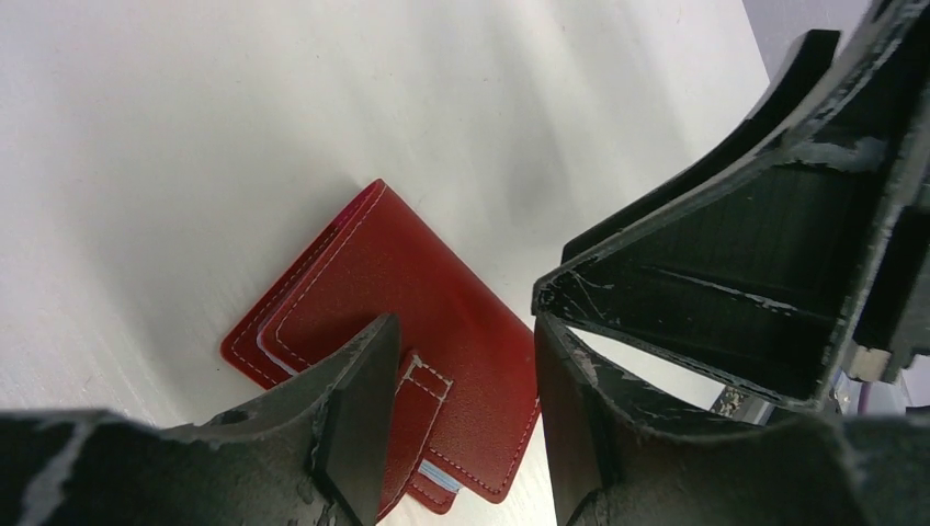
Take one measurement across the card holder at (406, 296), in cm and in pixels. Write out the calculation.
Physical size ≈ 11.1 cm
Edges: (295, 262), (512, 483)
Apparent size = √((512 - 295)² + (483 - 262)²) = 310 px
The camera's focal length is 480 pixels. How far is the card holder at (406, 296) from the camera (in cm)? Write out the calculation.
Depth = focal length · physical size / apparent size = 480 · 11.1 / 310 = 17.2 cm
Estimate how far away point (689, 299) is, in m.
0.133
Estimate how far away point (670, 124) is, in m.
0.322
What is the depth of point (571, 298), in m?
0.148
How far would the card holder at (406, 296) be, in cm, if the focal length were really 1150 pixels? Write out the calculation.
Depth = focal length · physical size / apparent size = 1150 · 11.1 / 310 = 41.2 cm
